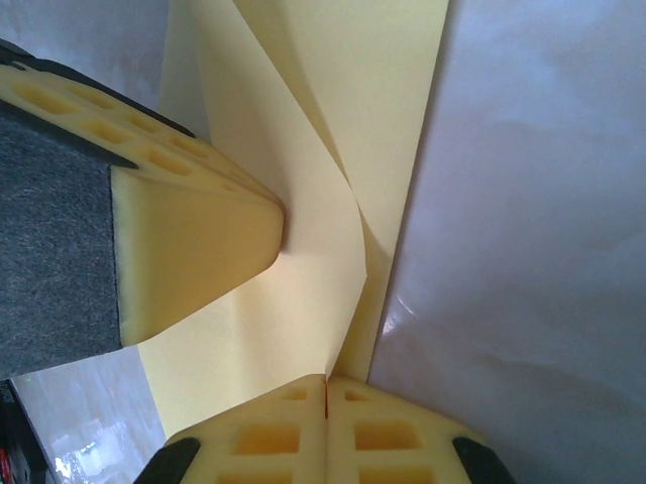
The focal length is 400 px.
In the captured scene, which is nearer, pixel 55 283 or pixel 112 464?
pixel 55 283

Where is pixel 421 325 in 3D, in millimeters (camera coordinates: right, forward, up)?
(19, 77, -15)

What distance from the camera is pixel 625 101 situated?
53mm

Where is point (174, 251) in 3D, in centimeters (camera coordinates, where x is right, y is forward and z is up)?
(-2.8, 7.3, -0.1)

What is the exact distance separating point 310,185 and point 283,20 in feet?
0.128

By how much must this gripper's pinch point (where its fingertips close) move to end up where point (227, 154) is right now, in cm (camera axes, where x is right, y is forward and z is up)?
(-2.7, 1.8, 6.1)

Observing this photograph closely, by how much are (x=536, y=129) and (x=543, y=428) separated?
48 mm

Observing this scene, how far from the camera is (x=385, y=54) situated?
7.6 cm

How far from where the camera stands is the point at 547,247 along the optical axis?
61mm

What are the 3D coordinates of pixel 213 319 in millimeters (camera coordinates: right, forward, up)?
(-34, 124, -23)

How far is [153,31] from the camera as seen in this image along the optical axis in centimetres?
13.0

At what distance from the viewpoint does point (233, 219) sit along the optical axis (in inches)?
3.20

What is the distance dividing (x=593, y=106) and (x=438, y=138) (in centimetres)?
2.3

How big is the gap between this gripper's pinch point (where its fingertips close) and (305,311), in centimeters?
2.0

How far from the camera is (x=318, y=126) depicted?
89 millimetres

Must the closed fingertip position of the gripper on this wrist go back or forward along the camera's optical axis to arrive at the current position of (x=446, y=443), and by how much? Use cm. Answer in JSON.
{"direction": "back", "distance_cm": 3.1}

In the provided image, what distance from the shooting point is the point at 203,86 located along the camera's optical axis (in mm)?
115

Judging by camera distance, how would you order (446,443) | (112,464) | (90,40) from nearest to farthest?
(446,443)
(90,40)
(112,464)

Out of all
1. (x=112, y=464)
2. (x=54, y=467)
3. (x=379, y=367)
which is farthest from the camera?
(x=54, y=467)

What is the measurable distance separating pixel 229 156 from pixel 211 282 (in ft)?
0.141

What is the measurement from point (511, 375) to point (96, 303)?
0.074m

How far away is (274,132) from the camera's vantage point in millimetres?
98

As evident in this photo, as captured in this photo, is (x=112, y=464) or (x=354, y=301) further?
(x=112, y=464)

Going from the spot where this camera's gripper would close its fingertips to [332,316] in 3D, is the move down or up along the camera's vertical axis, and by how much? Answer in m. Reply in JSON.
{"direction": "up", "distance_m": 0.019}

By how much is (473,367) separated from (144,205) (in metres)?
0.064

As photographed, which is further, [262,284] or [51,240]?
[262,284]

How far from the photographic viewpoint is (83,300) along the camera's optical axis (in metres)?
0.070
